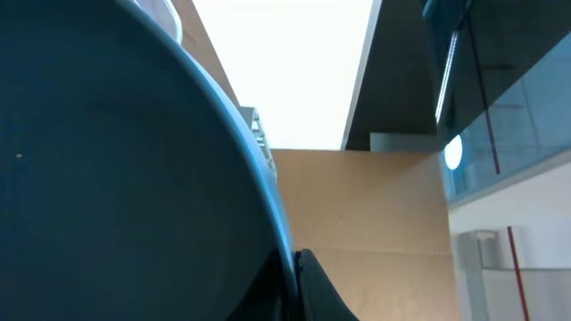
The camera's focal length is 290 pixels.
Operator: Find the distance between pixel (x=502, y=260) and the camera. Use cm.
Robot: Roughly 216.4 cm
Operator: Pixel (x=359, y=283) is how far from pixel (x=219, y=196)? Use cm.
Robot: Roughly 110.6 cm
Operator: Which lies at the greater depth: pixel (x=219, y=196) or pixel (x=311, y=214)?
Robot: Pixel (x=311, y=214)
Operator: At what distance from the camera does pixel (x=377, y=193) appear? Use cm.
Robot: Roughly 119.7 cm
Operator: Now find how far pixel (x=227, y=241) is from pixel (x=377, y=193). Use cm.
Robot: Roughly 115.3 cm
